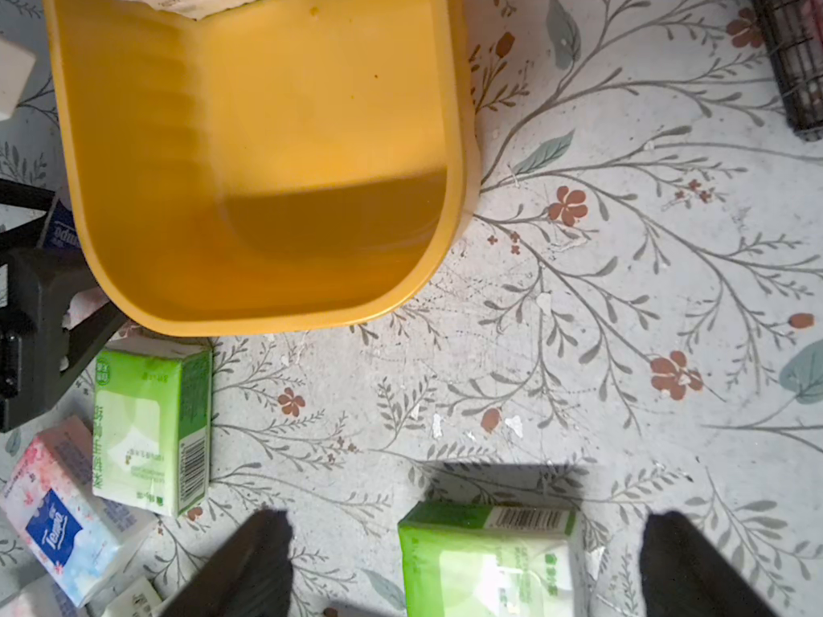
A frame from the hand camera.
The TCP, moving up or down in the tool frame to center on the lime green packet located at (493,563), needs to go 11.8 cm down.
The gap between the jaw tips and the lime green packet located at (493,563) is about 14.0 cm.
